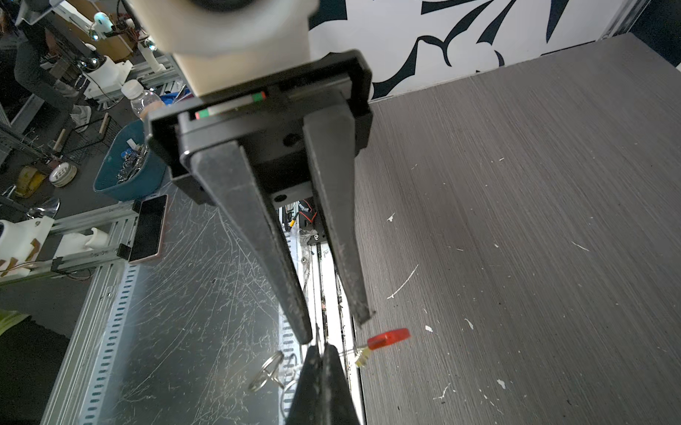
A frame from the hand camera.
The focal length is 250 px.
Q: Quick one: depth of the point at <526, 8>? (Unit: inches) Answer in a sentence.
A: In this image, the depth of the point at <526, 8> is roughly 23.9 inches.
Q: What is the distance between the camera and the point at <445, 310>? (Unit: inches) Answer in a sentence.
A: The depth of the point at <445, 310> is 16.0 inches.
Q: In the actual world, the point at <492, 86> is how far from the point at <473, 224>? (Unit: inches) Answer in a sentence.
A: The actual distance between the point at <492, 86> and the point at <473, 224> is close to 13.9 inches.
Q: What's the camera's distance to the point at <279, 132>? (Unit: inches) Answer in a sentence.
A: The estimated depth of the point at <279, 132> from the camera is 4.1 inches.
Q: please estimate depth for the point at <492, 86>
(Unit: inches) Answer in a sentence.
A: From the lens, the point at <492, 86> is about 24.2 inches away.
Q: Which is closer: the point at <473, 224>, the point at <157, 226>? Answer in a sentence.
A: From the camera's viewpoint, the closer of the point at <473, 224> and the point at <157, 226> is the point at <473, 224>.
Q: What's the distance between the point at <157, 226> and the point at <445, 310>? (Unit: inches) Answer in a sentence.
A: As the crow flies, the point at <157, 226> to the point at <445, 310> is 25.0 inches.
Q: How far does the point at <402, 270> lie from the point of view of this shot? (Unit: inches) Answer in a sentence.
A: The camera sees the point at <402, 270> at a depth of 17.5 inches.
